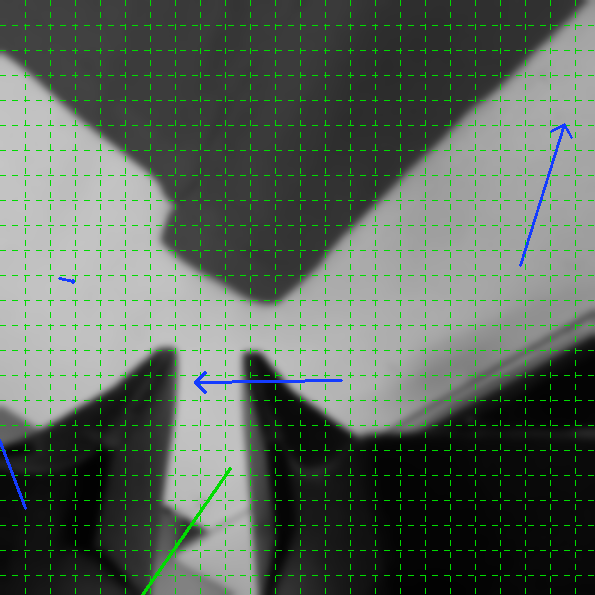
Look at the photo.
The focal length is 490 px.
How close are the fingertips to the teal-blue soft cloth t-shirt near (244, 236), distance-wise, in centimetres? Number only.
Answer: 9.0
